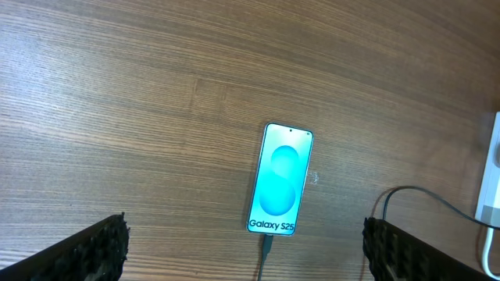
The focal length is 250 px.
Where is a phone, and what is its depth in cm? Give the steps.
Pixel: (287, 140)
Opposite edges: (270, 233), (290, 126)
Span in the image = sqrt((290 - 270)**2 + (233 - 126)**2) = 109 px
Physical span ~ 14.5 cm
Depth = focal length * physical span / span in the image = 250 * 14.5 / 109 = 33.3 cm
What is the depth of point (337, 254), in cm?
38.0
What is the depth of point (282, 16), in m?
0.339
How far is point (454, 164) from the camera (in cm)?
44.1
